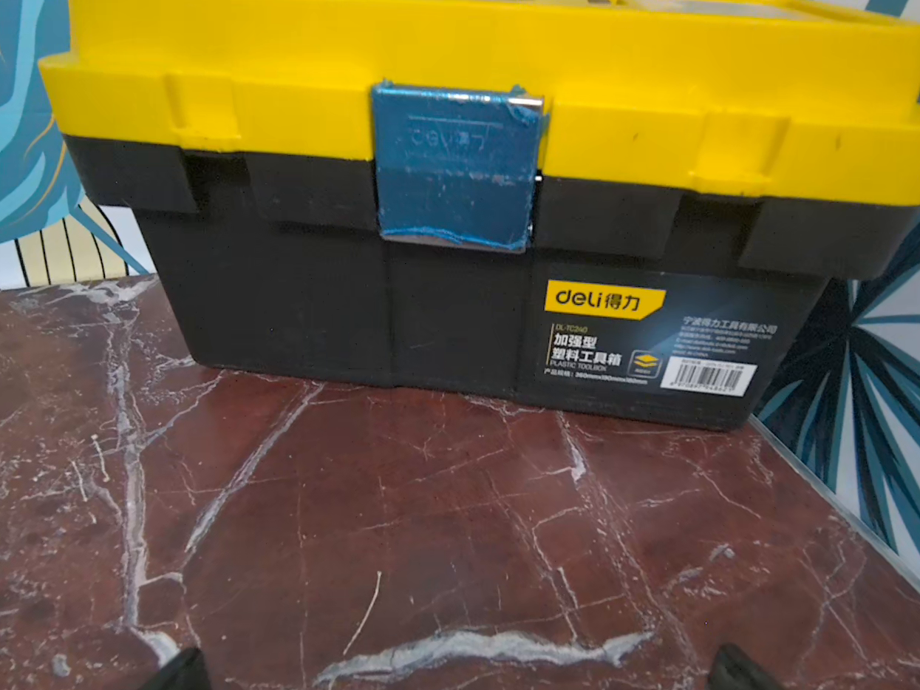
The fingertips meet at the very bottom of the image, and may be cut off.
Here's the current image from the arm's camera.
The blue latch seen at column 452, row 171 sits 16.9 centimeters from the gripper's fingertips.
